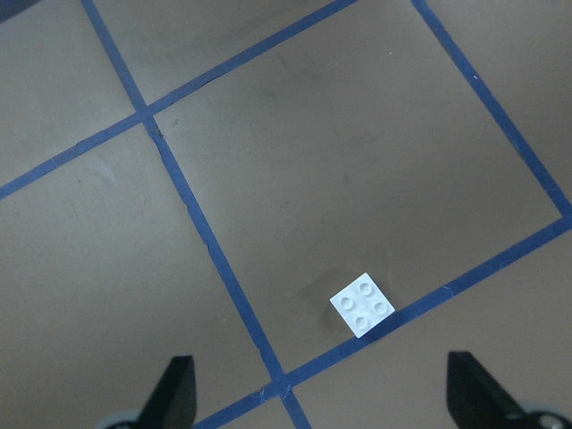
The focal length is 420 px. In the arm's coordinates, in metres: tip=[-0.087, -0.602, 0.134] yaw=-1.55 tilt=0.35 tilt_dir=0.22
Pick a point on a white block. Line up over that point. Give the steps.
White block: at (360, 303)
Spot straight below the gripper: (320, 339)
Error right in the image ≈ 0.028 m
Error up in the image ≈ 0.024 m
Image right, in the arm's axes = (cos(yaw), sin(yaw)) = (cos(-1.55), sin(-1.55)) = (0.021, -1.000)
Image up, in the arm's axes = (-sin(yaw), cos(yaw)) = (1.000, 0.021)
Move = error right × image right + error up × image up = 0.028 × (0.021, -1.000) + 0.024 × (1.000, 0.021) = (0.025, -0.027) m
Target = tip + move = (-0.087, -0.602) + (0.025, -0.027) = (-0.062, -0.629) m
Length of the move = √(0.025² + (-0.027)²) = 0.037 m
Lined up to begin with (within 0.02 m)? 0.037 ≥ 0.02, so no
